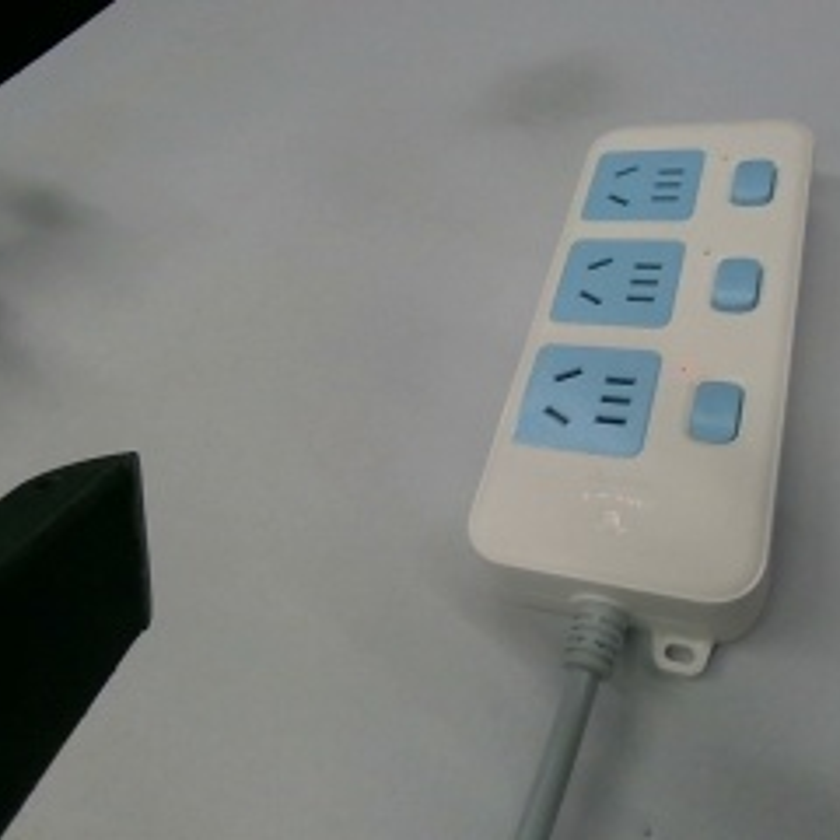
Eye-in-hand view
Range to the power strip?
about 0.181m
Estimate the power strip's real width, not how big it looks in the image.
about 0.069m
